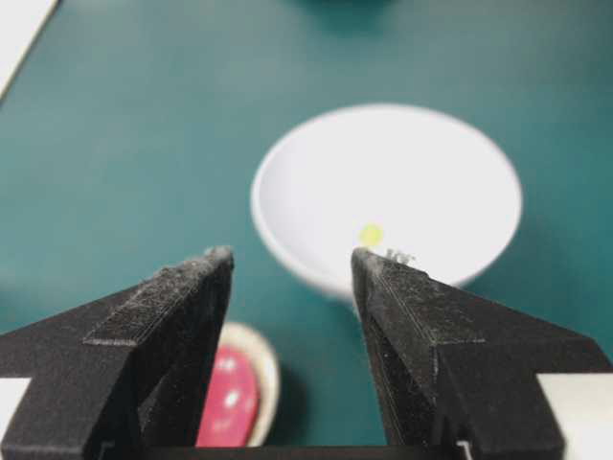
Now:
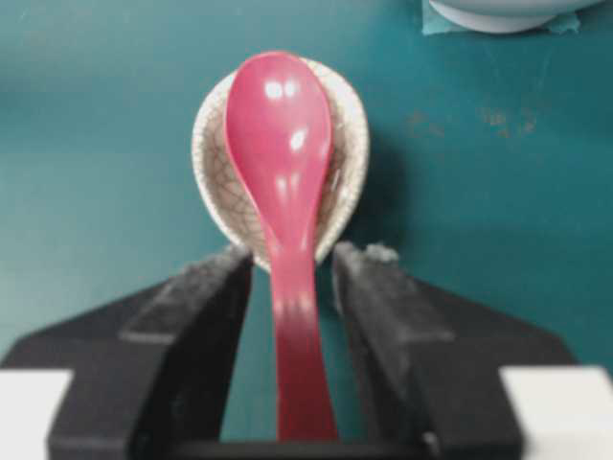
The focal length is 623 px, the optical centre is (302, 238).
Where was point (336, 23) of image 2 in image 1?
[268, 287]
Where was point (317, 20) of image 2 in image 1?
[255, 284]
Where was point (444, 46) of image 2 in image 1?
[340, 310]
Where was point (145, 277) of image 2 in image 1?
out of view
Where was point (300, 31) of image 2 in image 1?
[242, 291]
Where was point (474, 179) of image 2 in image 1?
[350, 415]
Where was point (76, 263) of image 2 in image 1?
out of view
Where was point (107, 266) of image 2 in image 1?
out of view
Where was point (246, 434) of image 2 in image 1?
out of view
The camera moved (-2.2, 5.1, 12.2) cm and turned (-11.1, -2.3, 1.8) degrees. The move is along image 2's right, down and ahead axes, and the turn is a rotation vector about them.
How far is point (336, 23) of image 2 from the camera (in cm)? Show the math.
Match in image 1: (268, 287)
Lens distortion: small
With the camera's turn undone = (268, 287) rotated by (11.1, 2.3, -1.8) degrees = (293, 167)
Parallax in y = 167 - 23 = 144 px
Pixels from centre = 167 - 238 = -71 px
Depth = (focal length * move down - pixels from centre * move ahead) / parallax = (623 * 5.1 - (-71) * 12.2) / 144 = (3177.3 - (-866.2)) / 144 = 4043.5 / 144 = 28.1 cm
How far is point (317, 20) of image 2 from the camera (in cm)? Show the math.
Match in image 1: (255, 284)
Lens distortion: small
With the camera's turn undone = (255, 284) rotated by (11.1, 2.3, -1.8) degrees = (280, 164)
Parallax in y = 164 - 20 = 144 px
Pixels from centre = 164 - 238 = -74 px
Depth = (focal length * move down - pixels from centre * move ahead) / parallax = (623 * 5.1 - (-74) * 12.2) / 144 = (3177.3 - (-902.8)) / 144 = 4080.1 / 144 = 28.3 cm
